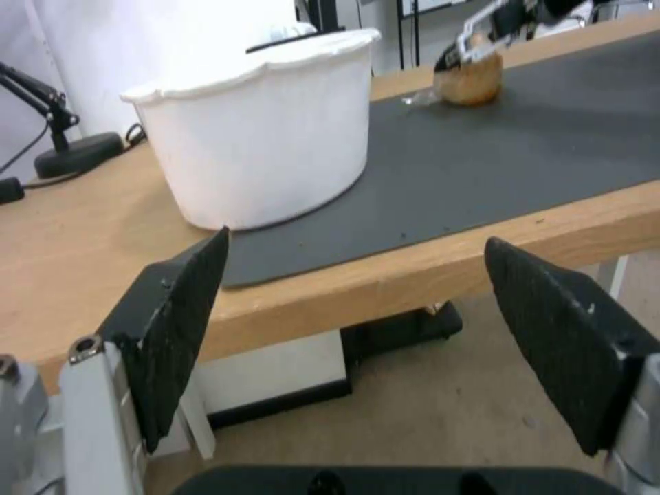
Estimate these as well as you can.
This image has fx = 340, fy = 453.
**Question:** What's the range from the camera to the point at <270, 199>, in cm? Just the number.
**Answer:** 26.4

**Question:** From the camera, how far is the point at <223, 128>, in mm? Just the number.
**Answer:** 235

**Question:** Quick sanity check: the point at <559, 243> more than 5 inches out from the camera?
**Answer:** yes

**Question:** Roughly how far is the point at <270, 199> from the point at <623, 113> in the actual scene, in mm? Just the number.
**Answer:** 355

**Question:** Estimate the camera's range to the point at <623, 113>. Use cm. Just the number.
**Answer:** 33.2

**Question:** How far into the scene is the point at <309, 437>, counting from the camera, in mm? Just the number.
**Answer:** 1087

